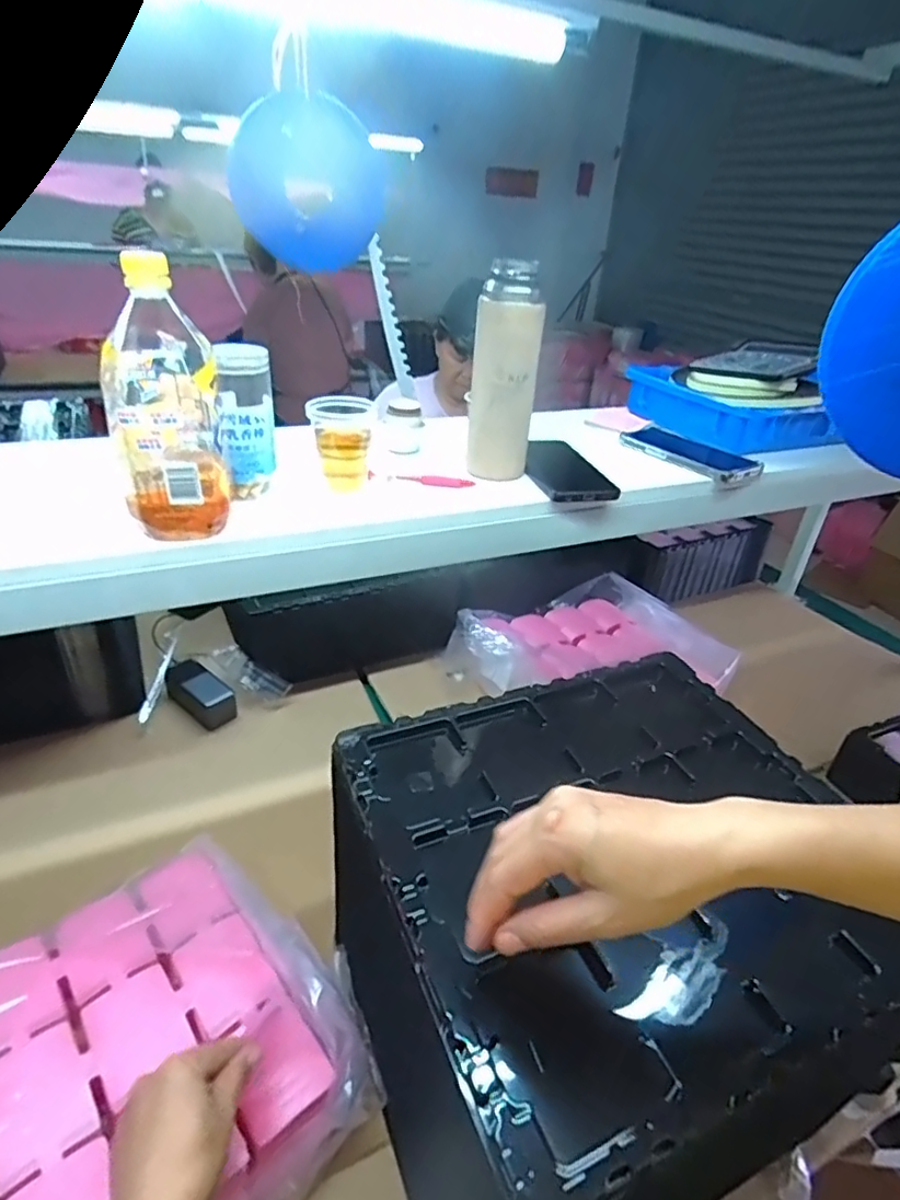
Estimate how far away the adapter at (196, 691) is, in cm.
102.3
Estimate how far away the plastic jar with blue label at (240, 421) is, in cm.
58.7
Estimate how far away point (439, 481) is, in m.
0.664
